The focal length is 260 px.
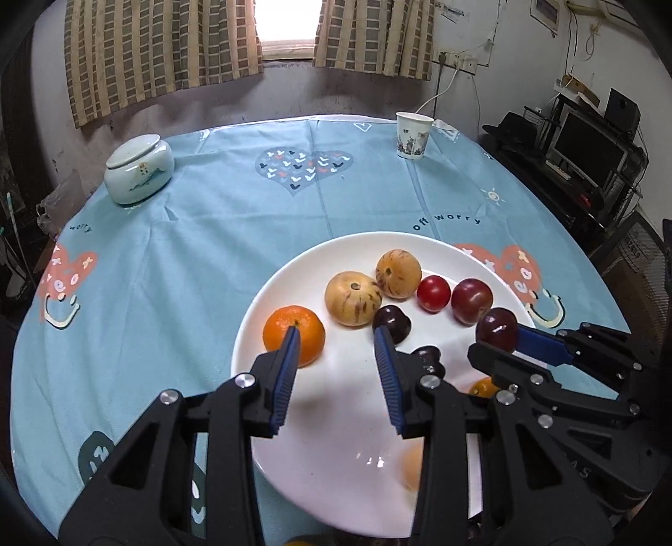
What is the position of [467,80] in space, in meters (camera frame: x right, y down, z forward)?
(0.629, -0.892, 0.874)

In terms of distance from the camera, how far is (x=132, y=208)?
315 mm

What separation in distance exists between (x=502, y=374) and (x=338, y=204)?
0.919 ft

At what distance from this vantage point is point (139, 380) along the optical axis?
0.528 feet

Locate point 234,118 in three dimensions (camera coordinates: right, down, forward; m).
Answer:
(-0.416, -0.611, 0.882)

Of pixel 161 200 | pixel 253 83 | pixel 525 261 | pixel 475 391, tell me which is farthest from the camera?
pixel 253 83

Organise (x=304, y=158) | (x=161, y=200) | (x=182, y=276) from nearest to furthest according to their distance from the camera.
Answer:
(x=182, y=276)
(x=161, y=200)
(x=304, y=158)

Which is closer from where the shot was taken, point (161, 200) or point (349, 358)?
point (349, 358)

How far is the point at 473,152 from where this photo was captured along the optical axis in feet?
1.584

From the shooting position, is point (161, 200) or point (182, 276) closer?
point (182, 276)

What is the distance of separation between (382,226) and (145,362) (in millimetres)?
297

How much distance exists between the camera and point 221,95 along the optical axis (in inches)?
31.19

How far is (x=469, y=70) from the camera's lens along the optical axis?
83.4cm

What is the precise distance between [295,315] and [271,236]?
136 mm

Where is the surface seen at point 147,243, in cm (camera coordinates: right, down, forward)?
(-24.1, -3.0, 26.7)

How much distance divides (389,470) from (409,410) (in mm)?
118

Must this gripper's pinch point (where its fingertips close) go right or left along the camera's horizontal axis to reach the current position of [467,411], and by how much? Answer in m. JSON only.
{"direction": "right", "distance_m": 0.043}

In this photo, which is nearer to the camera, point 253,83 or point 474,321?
point 474,321

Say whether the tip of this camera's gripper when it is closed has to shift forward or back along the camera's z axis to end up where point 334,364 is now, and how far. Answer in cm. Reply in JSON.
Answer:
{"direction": "forward", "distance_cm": 5.9}

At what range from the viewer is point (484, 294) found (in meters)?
0.197

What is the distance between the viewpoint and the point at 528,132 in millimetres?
826

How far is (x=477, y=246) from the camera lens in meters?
0.295

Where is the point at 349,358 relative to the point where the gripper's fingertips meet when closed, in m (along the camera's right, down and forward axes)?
(0.011, 0.037, 0.063)

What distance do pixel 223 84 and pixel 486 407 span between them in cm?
114.5

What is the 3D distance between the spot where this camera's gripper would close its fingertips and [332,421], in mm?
81

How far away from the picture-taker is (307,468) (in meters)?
0.131

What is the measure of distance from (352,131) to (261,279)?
41.0cm
